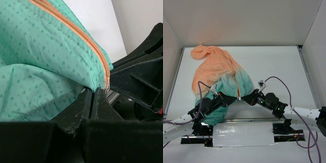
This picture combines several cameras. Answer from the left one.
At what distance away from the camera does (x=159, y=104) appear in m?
0.208

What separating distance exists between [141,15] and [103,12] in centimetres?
18.9

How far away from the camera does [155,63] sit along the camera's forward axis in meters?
0.196

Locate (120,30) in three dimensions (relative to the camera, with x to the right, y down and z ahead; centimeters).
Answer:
(16.4, -21.2, 76.3)

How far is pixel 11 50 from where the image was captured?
0.147 meters

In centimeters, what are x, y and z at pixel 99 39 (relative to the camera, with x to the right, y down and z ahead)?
(5.2, -12.3, 54.2)

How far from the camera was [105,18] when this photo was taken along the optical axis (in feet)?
2.017

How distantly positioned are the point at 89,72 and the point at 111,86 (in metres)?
0.060

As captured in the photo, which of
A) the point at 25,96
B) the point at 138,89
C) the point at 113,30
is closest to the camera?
the point at 25,96

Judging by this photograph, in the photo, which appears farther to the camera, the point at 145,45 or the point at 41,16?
the point at 145,45

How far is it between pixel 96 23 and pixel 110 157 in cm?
55.0

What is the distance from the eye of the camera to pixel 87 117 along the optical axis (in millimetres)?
88

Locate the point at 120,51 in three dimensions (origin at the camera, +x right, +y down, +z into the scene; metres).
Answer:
(0.141, -0.110, 0.670)

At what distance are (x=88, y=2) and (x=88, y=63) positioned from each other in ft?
1.480

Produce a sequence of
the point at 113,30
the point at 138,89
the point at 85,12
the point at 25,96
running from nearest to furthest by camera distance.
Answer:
the point at 25,96, the point at 138,89, the point at 85,12, the point at 113,30

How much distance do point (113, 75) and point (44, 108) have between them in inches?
3.00

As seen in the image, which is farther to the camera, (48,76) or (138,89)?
(138,89)

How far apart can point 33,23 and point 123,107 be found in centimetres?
41.3

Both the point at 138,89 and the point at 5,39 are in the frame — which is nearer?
the point at 5,39

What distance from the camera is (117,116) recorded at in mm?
87

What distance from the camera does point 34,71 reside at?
0.137 meters

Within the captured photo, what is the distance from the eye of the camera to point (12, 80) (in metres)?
0.134

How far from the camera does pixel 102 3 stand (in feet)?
2.000
